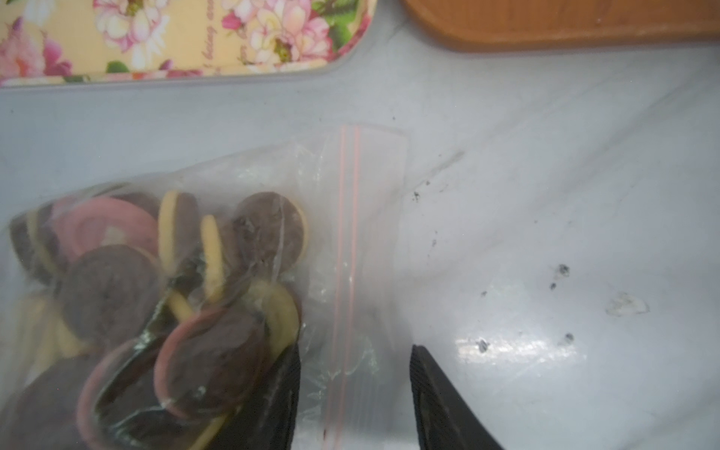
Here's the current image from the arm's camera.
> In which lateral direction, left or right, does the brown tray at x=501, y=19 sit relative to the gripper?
Right, as far as I can tell.
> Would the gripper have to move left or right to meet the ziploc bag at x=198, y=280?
Left.
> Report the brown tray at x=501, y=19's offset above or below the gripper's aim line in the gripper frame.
It's 4.2 in up.
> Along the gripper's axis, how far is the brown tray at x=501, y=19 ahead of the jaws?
The brown tray at x=501, y=19: 1.9 in.
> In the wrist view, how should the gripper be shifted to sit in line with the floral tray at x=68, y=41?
It needs 5.1 in left and 4.1 in up.
